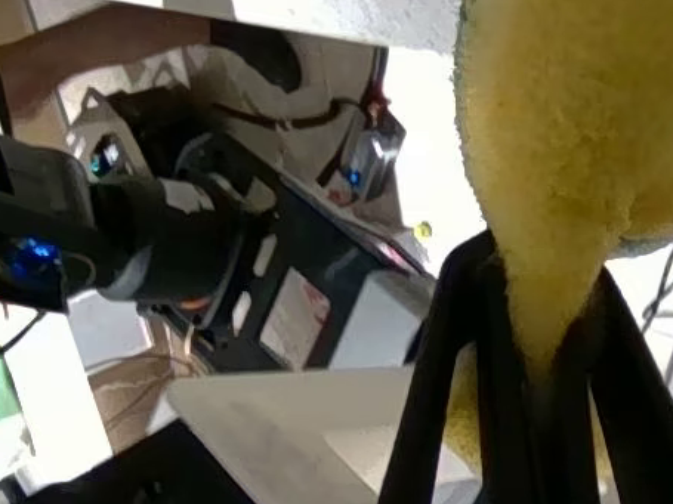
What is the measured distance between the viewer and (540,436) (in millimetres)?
95

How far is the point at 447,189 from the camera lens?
1.803 m

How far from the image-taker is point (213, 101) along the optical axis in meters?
2.413

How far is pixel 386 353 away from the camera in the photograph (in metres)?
0.568

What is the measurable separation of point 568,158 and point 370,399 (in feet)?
1.025

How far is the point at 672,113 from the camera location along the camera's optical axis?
0.102 metres

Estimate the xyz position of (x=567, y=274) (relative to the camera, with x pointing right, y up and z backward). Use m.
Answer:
(0.025, -0.002, -0.101)

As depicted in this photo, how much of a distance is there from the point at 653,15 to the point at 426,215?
1.770 meters

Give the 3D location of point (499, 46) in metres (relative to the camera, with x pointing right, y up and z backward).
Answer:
(0.018, 0.022, -0.103)

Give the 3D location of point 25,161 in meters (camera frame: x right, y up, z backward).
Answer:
(-0.181, 0.052, -0.584)

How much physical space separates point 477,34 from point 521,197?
19 millimetres

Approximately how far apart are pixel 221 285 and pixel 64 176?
12.9 centimetres

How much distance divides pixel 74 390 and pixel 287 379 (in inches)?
43.30

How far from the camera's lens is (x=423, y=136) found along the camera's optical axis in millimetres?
1846

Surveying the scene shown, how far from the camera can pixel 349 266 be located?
23.56 inches

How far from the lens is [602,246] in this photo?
101mm

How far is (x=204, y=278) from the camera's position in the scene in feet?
2.176
